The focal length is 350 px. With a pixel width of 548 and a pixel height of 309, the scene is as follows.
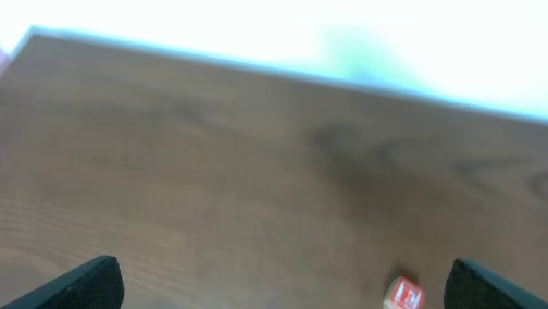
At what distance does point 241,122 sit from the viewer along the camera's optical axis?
0.512 metres

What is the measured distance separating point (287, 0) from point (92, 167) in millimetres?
349

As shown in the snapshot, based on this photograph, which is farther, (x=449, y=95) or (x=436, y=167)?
(x=449, y=95)

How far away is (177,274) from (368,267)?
0.226 m

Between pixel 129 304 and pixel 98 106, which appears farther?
pixel 98 106

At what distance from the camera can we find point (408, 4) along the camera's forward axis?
0.431m

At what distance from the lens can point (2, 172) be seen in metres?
0.486

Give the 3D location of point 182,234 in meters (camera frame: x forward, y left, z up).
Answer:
(0.441, 0.114, -0.099)

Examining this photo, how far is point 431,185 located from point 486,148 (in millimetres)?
103

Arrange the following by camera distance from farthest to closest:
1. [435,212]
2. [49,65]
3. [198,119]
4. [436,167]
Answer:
1. [49,65]
2. [198,119]
3. [436,167]
4. [435,212]

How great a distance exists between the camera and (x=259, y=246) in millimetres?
433

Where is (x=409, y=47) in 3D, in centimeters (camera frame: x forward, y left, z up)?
(48.5, -18.9, 14.9)

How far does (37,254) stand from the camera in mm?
436

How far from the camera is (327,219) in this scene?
1.459 feet

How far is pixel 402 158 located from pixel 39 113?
1.742 feet

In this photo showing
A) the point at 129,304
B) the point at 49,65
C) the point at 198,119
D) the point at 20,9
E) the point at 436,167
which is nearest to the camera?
the point at 129,304

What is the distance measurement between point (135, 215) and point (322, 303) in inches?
10.02

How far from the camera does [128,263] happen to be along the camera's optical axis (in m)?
0.427

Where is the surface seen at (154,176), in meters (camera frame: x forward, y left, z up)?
(0.477, 0.159, -0.030)

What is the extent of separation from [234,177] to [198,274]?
128mm

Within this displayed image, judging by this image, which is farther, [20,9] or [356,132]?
[20,9]

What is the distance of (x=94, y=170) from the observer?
48.4cm

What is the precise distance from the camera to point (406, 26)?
46.0cm
